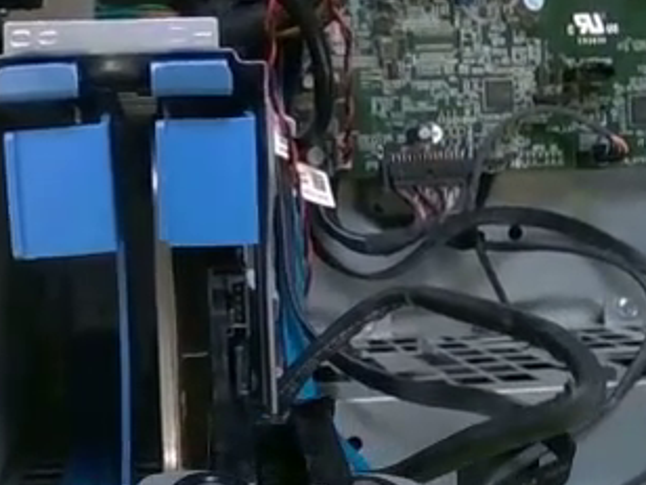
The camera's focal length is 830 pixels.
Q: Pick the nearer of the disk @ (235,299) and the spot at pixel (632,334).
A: The disk @ (235,299).
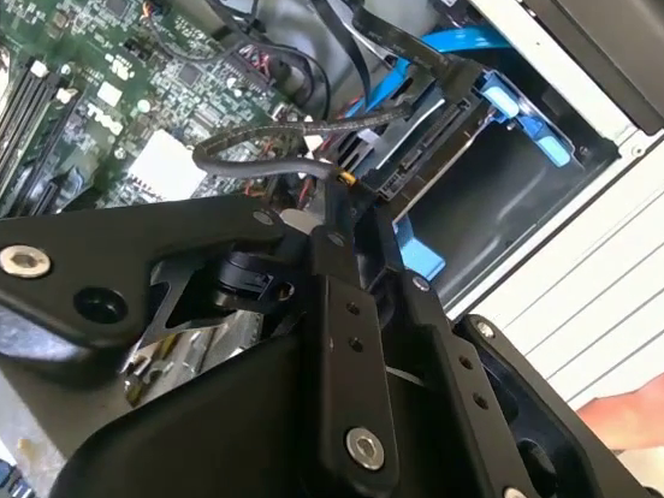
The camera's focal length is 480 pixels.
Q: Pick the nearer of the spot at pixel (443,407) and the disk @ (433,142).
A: The spot at pixel (443,407).
